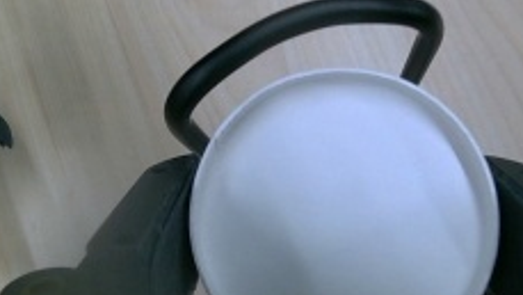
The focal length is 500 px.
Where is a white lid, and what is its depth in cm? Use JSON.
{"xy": [343, 200], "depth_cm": 8.2}
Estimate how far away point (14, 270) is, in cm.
23.0
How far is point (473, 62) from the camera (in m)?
0.23
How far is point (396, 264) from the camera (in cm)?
8.0
